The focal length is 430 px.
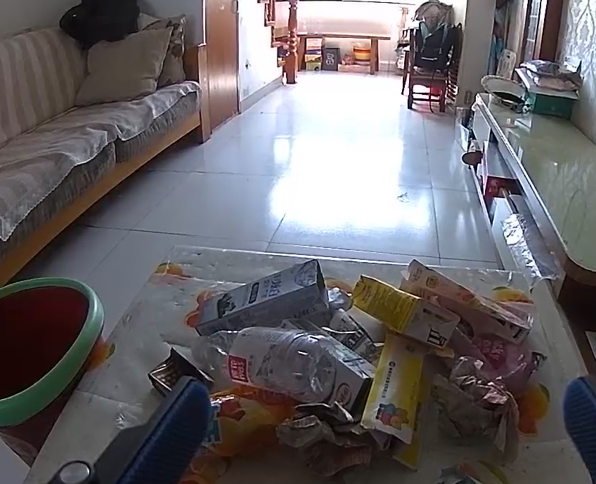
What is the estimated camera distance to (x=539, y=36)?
1.763 meters

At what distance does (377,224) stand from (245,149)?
109.1 cm

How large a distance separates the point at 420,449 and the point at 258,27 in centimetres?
346.5

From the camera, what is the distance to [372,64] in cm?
461.7

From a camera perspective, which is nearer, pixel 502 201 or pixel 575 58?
pixel 502 201

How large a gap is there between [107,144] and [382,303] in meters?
1.479

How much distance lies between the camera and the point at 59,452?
0.347 m

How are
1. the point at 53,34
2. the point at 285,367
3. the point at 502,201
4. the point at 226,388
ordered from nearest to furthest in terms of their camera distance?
the point at 285,367
the point at 226,388
the point at 502,201
the point at 53,34

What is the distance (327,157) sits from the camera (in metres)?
2.250

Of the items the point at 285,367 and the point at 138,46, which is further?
the point at 138,46

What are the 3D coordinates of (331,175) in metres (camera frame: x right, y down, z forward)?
(0.154, -0.318, 2.042)

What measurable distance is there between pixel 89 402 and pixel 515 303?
1.736ft

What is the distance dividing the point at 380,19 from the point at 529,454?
489.6 centimetres

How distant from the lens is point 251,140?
2535 mm

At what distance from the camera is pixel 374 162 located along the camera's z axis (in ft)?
7.096

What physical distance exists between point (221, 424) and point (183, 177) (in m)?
1.885

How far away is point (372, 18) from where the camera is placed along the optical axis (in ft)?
14.338

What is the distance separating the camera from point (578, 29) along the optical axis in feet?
4.691

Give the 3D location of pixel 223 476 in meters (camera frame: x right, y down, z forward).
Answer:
(-0.073, 0.201, 0.334)

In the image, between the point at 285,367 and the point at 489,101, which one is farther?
the point at 489,101

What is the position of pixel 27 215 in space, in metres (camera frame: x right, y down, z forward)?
(-0.865, -0.089, 1.168)

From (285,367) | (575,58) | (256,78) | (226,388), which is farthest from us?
(256,78)

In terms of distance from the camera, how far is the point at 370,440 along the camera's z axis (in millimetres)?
322
